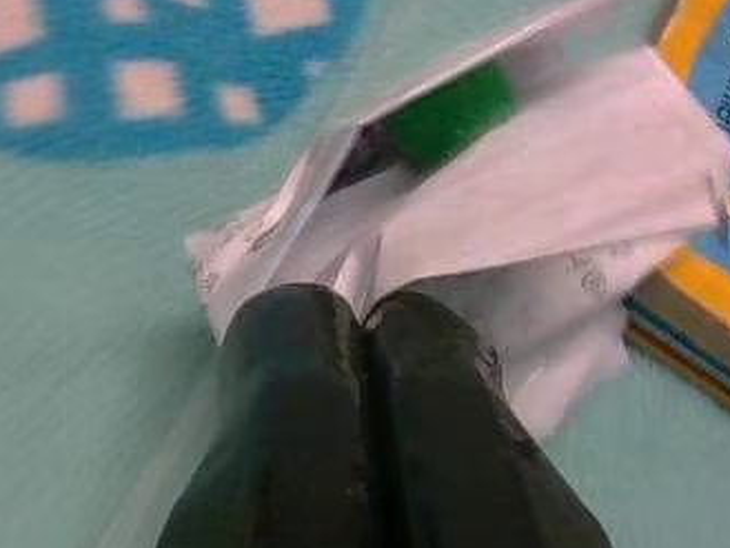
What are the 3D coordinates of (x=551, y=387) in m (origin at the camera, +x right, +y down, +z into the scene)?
(0.031, 0.019, 0.158)

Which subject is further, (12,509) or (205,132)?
(205,132)

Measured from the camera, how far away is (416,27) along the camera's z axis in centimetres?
19.6

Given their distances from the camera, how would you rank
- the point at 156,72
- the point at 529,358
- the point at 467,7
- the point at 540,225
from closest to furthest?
the point at 540,225, the point at 529,358, the point at 156,72, the point at 467,7

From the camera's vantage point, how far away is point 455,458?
0.222 ft

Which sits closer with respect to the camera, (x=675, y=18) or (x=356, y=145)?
(x=356, y=145)

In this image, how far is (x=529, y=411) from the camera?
0.157m

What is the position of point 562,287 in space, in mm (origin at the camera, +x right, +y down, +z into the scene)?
(27, 2, 128)

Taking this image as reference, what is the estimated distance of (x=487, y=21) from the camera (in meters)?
0.202

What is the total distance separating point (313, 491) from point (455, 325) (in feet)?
0.105

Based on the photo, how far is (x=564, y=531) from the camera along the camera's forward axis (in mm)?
66

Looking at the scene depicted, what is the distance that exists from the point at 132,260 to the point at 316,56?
6.3 cm

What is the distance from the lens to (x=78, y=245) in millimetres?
150

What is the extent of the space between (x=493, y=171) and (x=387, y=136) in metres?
0.019

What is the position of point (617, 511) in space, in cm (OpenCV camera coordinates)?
(4.2, 4.0, 15.6)

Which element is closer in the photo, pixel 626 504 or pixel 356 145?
pixel 356 145

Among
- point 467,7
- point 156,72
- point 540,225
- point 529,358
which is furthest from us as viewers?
point 467,7

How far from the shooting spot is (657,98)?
5.24 inches

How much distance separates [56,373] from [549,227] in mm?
79

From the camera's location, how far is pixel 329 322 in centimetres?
8.9

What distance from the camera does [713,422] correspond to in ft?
0.566

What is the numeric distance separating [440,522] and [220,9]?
145 millimetres

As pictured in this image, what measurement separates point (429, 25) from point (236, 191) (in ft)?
0.208
